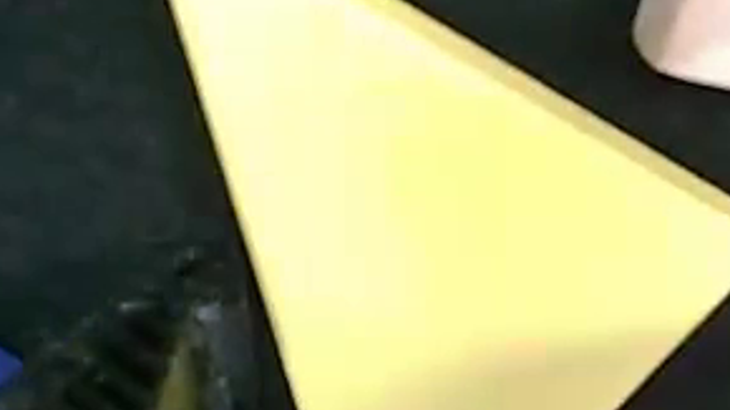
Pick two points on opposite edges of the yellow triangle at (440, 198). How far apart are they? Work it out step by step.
Real size ~ 3.8 cm
Opposite edges: (250, 258), (632, 138)
Size in the image = sqrt((632 - 250)**2 + (258 - 138)**2) = 400 px
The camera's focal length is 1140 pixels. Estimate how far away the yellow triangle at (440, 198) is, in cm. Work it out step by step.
Distance = focal length * real size / size in the image = 1140 * 3.8 / 400 = 10.8 cm
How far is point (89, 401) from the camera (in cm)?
10.0
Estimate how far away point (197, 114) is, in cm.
10.9
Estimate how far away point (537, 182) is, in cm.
10.7
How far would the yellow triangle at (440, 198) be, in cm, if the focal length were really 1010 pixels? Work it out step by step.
Distance = focal length * real size / size in the image = 1010 * 3.8 / 400 = 9.6 cm
